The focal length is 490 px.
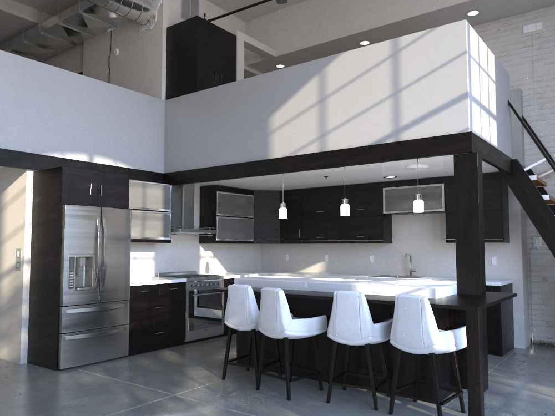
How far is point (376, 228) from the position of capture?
7.33 meters

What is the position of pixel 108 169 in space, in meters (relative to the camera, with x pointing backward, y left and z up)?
(-6.48, 2.23, 0.51)

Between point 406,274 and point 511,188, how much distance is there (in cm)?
203

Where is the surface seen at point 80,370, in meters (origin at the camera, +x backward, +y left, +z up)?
(-5.22, 2.11, -1.73)

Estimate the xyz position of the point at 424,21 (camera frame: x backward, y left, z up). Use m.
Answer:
(-7.26, -2.16, 2.73)

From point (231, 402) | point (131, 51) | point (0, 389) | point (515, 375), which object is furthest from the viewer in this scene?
point (131, 51)

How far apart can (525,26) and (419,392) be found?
17.9 ft

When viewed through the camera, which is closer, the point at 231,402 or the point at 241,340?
the point at 231,402

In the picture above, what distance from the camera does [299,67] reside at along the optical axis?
5.90m

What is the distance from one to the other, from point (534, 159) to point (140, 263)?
222 inches

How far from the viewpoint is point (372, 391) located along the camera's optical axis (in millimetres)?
3956

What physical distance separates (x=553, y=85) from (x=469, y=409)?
5012mm

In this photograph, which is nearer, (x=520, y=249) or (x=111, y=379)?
(x=111, y=379)

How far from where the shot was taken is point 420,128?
4.96 m

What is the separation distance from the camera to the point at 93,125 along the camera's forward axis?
20.9 feet

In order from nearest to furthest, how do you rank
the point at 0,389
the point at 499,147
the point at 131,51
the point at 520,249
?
the point at 0,389
the point at 499,147
the point at 520,249
the point at 131,51

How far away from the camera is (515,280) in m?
6.47

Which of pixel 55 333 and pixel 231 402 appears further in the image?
pixel 55 333

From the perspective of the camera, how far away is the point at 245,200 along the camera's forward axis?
8.18 meters

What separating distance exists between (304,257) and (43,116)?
15.1ft

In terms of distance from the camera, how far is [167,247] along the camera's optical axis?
7.27m

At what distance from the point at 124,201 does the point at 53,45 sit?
178 inches

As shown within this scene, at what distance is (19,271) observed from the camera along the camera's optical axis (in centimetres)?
562
